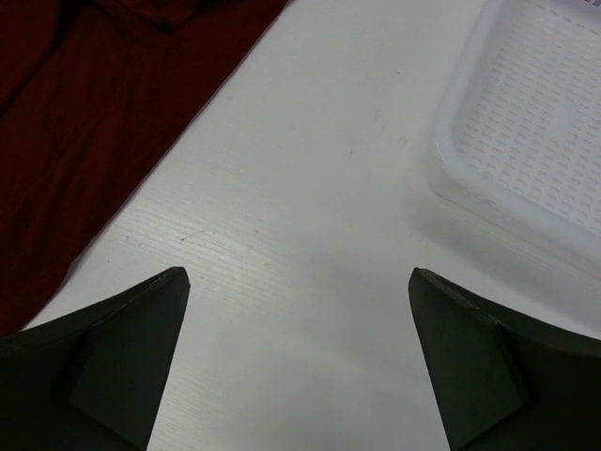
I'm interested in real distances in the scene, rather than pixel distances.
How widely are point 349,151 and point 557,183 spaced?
8.06 inches

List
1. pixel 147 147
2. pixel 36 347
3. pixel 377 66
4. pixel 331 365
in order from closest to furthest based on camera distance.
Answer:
pixel 36 347, pixel 331 365, pixel 147 147, pixel 377 66

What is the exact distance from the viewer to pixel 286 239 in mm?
323

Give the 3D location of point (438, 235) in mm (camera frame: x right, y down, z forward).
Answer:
(127, 10, 334)

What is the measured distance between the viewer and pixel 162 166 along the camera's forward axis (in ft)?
1.08

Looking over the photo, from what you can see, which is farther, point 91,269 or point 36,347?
point 91,269

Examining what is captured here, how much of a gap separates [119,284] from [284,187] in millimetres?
161

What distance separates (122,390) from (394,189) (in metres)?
0.29

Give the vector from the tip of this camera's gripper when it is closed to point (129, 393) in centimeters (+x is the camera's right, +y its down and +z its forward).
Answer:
(-4.6, 2.5, -4.9)

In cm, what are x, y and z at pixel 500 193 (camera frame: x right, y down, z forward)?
(13.2, -2.0, 23.8)

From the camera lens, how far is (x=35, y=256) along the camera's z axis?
297 millimetres

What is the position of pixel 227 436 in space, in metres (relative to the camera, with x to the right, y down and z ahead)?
(-0.053, 0.162, 0.279)

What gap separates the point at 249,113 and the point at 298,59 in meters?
0.08

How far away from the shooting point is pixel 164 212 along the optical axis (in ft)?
1.05

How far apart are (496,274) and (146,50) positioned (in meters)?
0.39

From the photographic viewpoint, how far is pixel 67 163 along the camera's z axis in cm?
31.8

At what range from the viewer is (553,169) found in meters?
0.36

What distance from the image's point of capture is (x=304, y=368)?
0.30 meters

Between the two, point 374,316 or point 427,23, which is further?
point 427,23

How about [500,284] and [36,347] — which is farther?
[500,284]

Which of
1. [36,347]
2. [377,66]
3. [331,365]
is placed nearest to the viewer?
[36,347]

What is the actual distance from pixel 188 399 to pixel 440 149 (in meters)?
0.26

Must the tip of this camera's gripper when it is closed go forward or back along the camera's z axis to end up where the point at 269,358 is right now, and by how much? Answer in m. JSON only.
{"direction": "forward", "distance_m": 0.147}

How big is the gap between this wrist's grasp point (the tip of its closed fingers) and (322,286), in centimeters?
17.0

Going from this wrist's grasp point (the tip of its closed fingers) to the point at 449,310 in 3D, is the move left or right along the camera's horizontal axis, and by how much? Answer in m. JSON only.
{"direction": "right", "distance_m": 0.045}

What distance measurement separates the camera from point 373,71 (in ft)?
1.23

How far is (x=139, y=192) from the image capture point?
0.32 m
